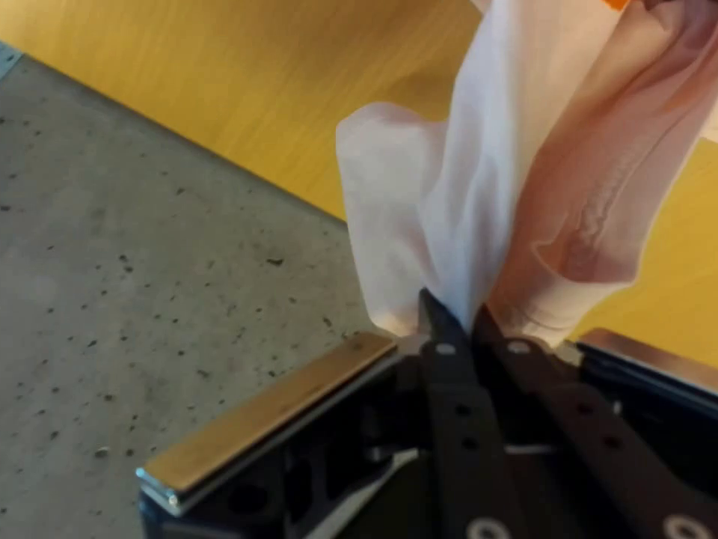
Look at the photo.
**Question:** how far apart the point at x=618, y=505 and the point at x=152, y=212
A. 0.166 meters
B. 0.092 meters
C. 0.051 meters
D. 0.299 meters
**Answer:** D

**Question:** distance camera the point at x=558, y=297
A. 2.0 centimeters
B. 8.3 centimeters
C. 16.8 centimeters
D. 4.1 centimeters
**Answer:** C

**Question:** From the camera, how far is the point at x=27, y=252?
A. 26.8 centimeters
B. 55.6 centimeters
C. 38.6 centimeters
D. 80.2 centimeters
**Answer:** A

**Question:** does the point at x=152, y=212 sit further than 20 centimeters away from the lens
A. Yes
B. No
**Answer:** A

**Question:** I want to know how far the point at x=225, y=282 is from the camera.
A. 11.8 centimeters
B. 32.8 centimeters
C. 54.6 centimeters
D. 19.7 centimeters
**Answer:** B

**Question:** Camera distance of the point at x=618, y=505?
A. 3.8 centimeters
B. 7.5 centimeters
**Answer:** B

